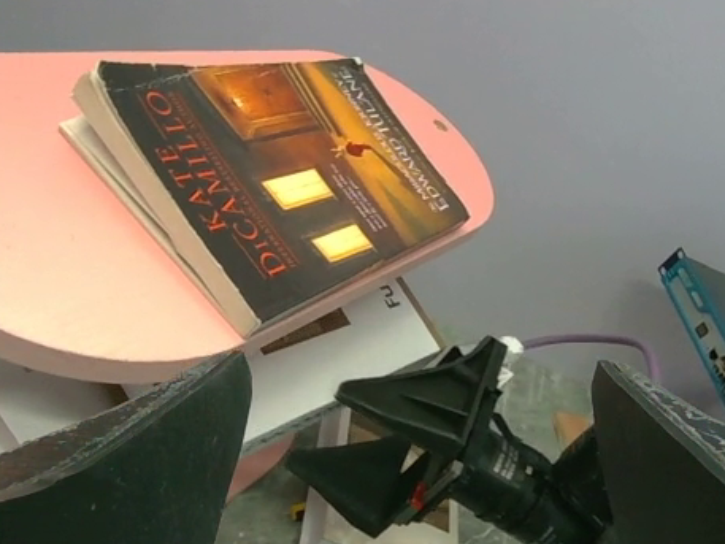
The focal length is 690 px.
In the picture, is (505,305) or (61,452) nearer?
(61,452)

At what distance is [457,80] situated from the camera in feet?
2.416

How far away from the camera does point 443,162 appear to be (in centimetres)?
48.8

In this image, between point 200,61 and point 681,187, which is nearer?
point 200,61

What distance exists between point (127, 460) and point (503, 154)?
2.434 ft

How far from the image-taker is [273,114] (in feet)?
1.207

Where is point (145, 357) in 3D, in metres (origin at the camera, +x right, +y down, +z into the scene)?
(-0.079, 0.032, 0.262)

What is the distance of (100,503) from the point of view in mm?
91

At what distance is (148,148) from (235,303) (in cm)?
7.5

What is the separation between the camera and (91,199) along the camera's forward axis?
0.300 metres

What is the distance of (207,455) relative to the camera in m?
0.128

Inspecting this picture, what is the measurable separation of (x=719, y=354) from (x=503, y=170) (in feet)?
1.063

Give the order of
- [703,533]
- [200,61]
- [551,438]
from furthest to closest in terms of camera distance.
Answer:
[551,438] → [200,61] → [703,533]

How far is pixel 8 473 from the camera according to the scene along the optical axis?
3.43 inches

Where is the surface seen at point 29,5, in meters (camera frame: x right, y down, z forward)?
(-0.320, -0.259, 0.713)

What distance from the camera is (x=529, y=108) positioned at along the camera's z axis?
752mm

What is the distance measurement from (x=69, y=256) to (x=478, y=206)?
0.278 m

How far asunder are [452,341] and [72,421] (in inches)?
26.05

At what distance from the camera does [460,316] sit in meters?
0.979

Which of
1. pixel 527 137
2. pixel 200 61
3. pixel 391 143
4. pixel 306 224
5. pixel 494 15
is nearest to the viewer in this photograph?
pixel 306 224

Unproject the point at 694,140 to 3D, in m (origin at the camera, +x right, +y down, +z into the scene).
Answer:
(0.389, -0.155, 0.765)

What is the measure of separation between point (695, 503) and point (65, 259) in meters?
0.248

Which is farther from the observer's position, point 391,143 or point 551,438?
point 551,438
